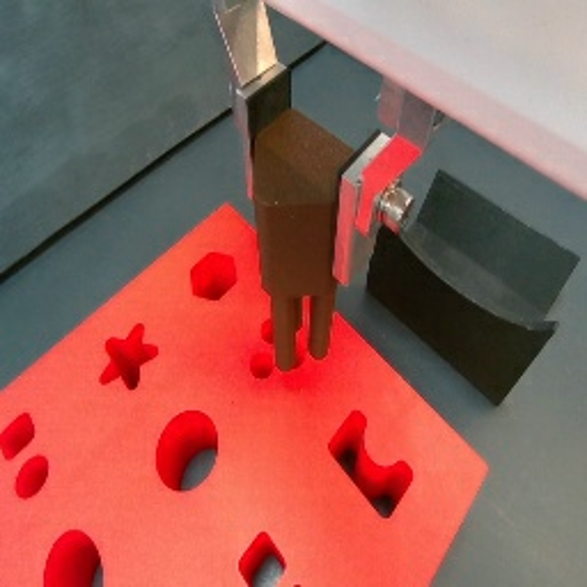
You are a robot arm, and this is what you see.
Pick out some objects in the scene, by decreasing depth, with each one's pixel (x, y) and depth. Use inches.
1. black curved block: [475, 283]; 11.7 in
2. red board with holes: [161, 441]; 8.2 in

